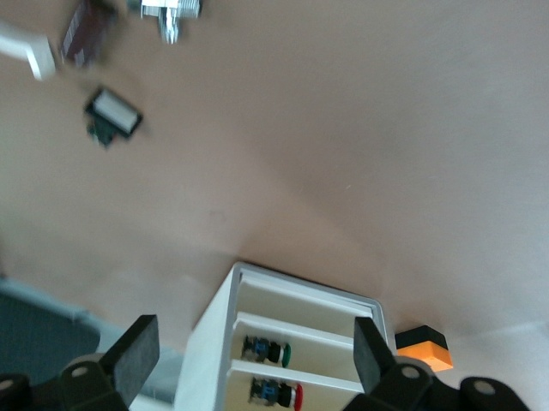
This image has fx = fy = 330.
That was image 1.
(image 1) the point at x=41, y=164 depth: 42.3 centimetres
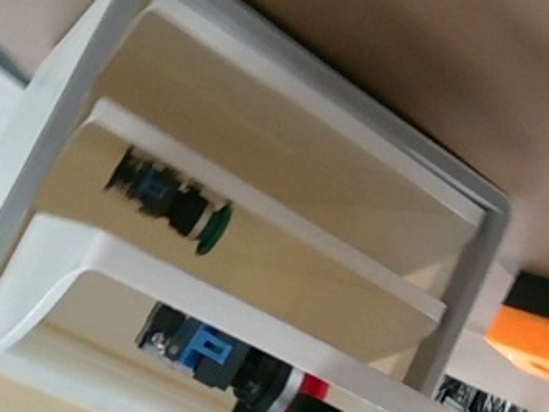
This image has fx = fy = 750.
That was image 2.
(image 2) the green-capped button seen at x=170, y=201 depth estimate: 46.0 centimetres
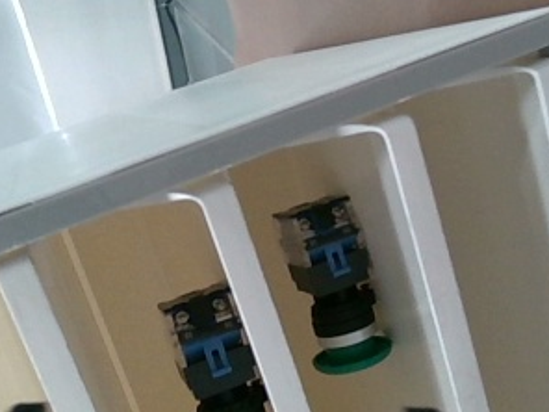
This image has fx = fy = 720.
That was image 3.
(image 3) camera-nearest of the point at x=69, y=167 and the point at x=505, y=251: the point at x=69, y=167
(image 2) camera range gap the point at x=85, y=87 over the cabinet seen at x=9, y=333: 5.6 centimetres
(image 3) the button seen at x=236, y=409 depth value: 30.0 centimetres
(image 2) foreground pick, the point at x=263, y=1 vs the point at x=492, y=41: the point at x=492, y=41
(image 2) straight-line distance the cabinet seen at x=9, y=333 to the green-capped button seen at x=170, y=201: 16.9 centimetres
